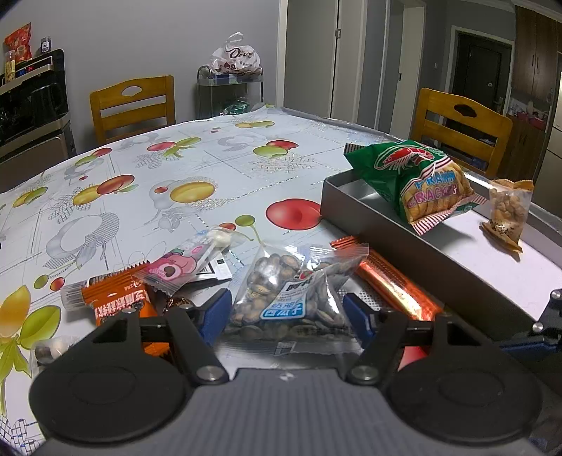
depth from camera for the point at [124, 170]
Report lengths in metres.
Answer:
It's about 0.350 m away.
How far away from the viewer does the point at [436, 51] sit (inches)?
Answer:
Roughly 94.3 in from the viewpoint.
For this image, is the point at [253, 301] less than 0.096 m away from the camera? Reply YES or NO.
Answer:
NO
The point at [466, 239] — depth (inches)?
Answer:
I'd say 9.1 in.
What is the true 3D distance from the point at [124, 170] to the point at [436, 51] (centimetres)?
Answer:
Best guess: 384.4 cm.
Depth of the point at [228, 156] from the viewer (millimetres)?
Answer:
The depth is 385 mm.
